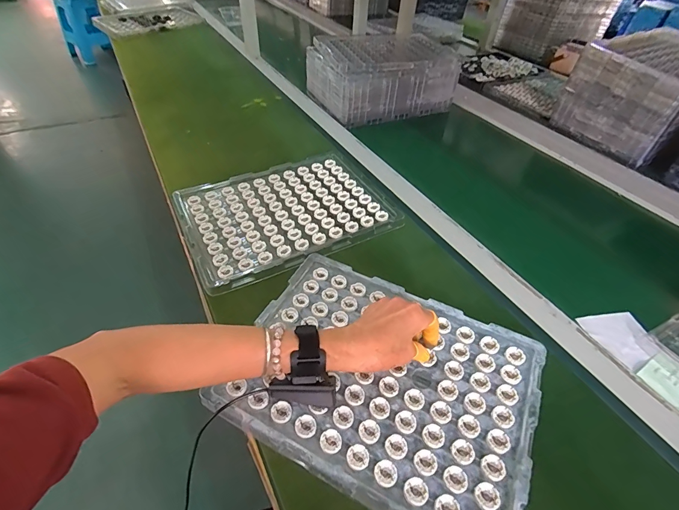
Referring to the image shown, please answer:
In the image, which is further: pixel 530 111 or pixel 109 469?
pixel 530 111

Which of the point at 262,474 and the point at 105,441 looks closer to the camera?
the point at 262,474

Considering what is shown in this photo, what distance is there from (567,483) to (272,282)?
1.406 ft

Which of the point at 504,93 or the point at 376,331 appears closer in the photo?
the point at 376,331

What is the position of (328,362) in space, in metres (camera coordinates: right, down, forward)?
(-0.011, 0.107, 0.350)

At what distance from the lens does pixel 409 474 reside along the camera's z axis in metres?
0.35

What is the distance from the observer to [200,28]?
1.47 m

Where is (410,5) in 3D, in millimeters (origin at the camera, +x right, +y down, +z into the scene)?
(242, -851, 1206)

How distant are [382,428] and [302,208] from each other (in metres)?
0.39

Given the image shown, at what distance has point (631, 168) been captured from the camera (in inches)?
33.08

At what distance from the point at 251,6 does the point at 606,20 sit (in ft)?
4.52

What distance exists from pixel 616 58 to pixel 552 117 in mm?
185

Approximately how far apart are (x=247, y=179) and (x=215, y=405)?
434 mm

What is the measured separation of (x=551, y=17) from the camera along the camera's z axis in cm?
131.6

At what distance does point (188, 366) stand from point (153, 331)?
0.05 m

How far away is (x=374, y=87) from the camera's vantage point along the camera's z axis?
34.39 inches

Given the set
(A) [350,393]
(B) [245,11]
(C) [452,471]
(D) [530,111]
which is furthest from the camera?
(B) [245,11]

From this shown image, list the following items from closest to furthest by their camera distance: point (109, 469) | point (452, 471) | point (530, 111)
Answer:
point (452, 471)
point (109, 469)
point (530, 111)

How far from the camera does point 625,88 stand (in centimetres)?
80.3

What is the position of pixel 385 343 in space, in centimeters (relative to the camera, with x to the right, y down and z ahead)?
(4.7, 9.1, 36.3)

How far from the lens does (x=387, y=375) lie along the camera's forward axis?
16.62 inches

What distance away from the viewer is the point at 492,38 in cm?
147.4

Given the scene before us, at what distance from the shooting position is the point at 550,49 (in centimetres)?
134.6
